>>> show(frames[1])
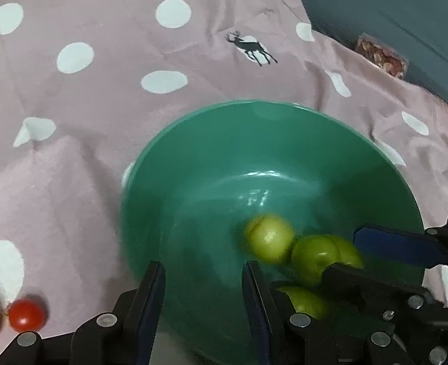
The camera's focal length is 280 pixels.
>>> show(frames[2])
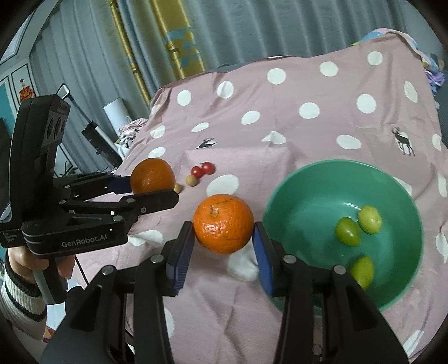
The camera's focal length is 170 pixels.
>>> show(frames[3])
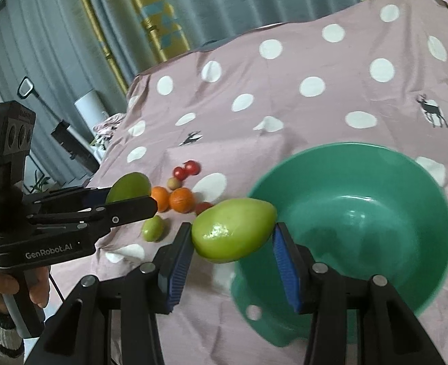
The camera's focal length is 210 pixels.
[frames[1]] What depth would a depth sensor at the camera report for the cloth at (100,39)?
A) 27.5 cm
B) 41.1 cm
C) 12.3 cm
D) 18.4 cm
B
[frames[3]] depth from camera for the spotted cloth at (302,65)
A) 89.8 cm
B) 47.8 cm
B
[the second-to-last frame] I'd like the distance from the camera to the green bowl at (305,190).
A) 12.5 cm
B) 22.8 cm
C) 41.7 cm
B
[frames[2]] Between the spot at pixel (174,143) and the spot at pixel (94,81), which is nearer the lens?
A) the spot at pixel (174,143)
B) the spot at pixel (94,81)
A
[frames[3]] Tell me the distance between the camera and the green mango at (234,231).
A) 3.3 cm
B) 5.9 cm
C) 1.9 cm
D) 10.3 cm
D
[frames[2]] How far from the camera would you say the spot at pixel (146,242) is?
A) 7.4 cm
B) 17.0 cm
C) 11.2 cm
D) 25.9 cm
D
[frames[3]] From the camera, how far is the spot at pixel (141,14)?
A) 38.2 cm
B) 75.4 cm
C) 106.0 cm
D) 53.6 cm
B
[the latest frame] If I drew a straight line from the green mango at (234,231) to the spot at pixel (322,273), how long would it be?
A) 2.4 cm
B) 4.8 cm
B
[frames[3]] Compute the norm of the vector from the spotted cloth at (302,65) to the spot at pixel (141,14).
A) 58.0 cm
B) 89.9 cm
B
